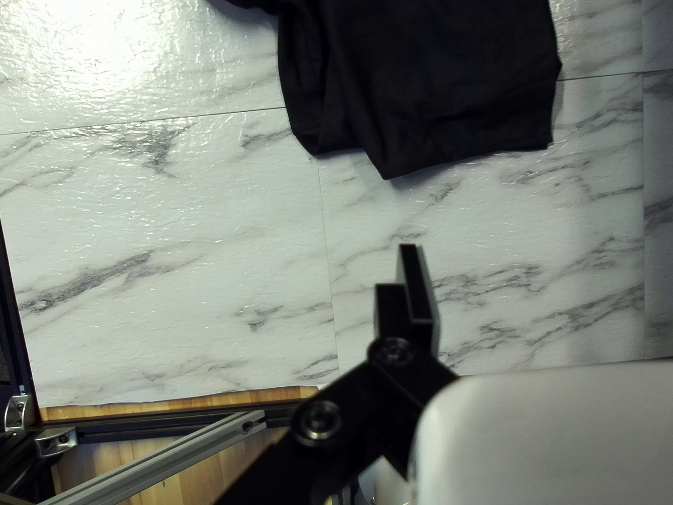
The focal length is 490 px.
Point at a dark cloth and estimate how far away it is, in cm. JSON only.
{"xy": [417, 76], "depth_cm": 44.8}
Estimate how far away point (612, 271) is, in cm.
48.1
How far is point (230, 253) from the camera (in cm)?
47.5
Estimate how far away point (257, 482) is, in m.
0.09
